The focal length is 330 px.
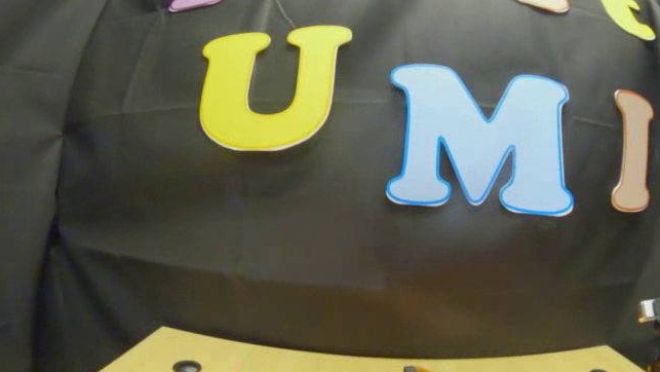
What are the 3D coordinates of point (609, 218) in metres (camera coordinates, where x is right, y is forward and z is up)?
(0.677, 0.580, -0.055)

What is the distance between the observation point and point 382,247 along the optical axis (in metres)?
0.638

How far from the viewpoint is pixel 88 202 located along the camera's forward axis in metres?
0.746

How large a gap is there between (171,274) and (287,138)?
0.450m

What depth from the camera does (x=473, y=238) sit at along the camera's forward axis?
2.006 feet

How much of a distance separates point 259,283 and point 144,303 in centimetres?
34.6

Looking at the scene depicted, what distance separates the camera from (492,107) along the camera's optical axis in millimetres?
638

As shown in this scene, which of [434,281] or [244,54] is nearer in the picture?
[434,281]

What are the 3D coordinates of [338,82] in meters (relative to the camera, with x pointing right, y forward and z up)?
(0.018, 0.697, 0.261)

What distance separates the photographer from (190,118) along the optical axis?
738 mm

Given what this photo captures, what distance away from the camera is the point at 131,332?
0.697 metres

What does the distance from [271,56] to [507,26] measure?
60.1cm

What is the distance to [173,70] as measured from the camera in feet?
2.542

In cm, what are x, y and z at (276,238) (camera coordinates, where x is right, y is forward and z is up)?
(-11.1, 66.5, -12.3)

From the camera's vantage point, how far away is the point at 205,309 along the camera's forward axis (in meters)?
0.672

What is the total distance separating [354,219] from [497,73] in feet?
1.653

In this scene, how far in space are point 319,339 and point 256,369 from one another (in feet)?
0.524

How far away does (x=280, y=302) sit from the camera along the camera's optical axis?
0.648m

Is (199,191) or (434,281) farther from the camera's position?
(199,191)

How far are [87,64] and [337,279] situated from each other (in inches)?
44.32

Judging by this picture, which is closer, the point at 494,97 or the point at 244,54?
the point at 494,97
